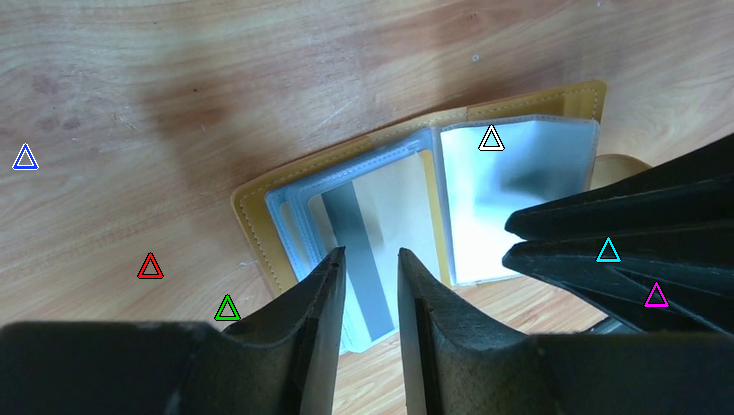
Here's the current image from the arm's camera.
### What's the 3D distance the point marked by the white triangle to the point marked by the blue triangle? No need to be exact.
The distance of the point marked by the white triangle from the point marked by the blue triangle is about 16 cm.

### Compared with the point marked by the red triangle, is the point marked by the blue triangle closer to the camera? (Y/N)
Y

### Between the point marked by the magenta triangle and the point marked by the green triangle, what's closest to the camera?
Of the point marked by the magenta triangle and the point marked by the green triangle, the camera is closer to the point marked by the magenta triangle.

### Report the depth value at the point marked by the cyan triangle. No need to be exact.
The camera is separated from the point marked by the cyan triangle by 13 cm.

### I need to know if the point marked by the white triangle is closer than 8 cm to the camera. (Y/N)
N

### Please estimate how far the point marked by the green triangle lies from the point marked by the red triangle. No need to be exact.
distance from the point marked by the green triangle to the point marked by the red triangle is roughly 4 cm

